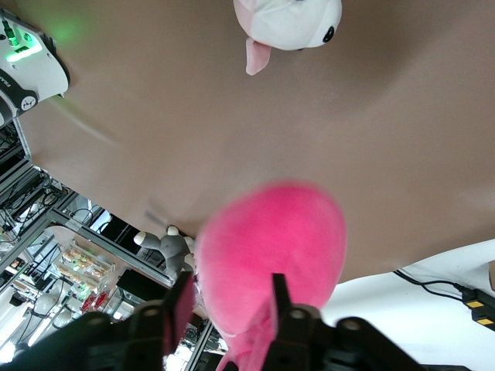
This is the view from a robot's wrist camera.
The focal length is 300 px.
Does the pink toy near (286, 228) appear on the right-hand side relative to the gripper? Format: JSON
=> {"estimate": true}
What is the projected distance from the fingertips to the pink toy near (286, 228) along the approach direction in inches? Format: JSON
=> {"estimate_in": 0.6}
